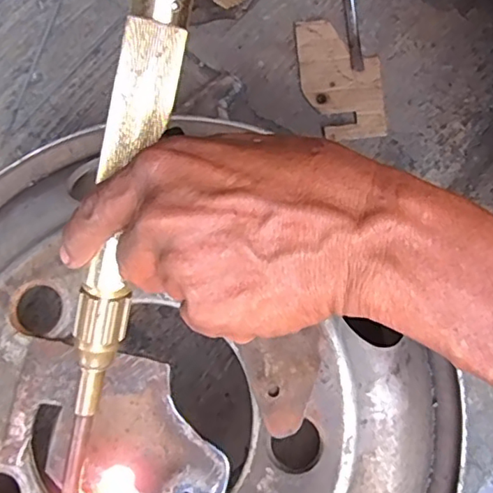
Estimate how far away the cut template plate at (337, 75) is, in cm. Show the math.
Opposite edges: (327, 20), (341, 142)
Physical span ≈ 13.9 cm
Span in the image = √((341 − 327)² + (142 − 20)²) = 123 px
Focal length ≈ 560 px
Distance from the camera = focal length × physical span ÷ span in the image = 560 × 13.9 ÷ 123 = 63.3 cm
